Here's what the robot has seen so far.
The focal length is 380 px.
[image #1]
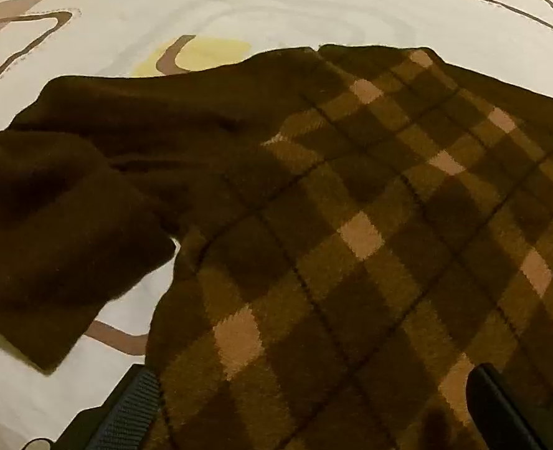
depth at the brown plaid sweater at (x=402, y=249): 15.0 centimeters
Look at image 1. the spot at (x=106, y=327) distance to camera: 14.3 centimeters
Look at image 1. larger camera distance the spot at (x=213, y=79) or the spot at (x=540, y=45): the spot at (x=540, y=45)
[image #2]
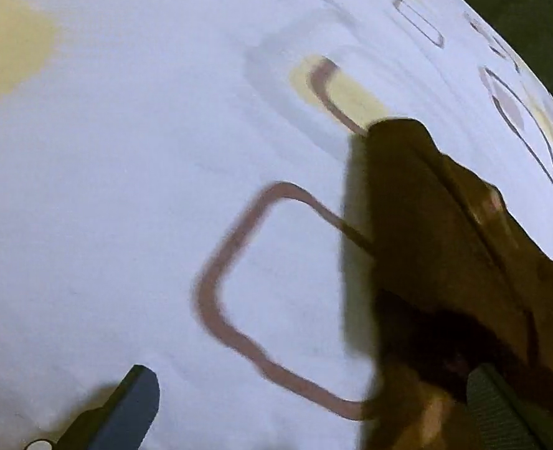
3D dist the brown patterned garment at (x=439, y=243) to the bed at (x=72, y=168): 18.2 centimeters
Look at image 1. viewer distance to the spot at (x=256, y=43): 28.1 centimeters
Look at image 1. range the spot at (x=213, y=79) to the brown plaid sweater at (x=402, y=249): 16.1 centimeters
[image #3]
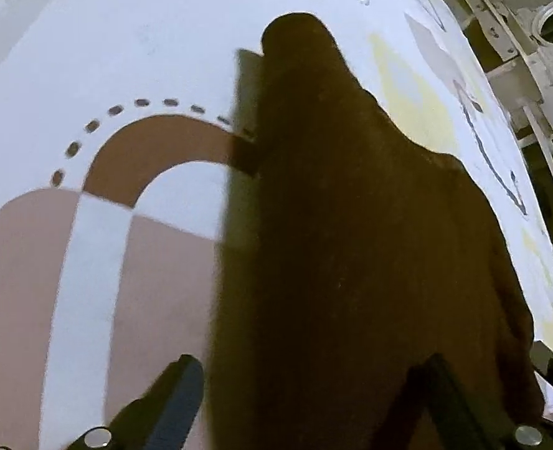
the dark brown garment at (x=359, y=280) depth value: 11.3 centimeters
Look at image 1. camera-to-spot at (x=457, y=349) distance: 12.4 centimeters
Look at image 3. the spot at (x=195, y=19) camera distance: 16.6 centimeters
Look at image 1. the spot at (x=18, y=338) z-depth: 12.9 centimeters
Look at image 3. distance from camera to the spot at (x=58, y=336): 8.1 centimeters
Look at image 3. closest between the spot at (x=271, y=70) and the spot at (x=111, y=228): the spot at (x=111, y=228)
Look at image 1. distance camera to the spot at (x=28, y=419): 11.8 centimeters
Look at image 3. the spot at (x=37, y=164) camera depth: 9.3 centimeters
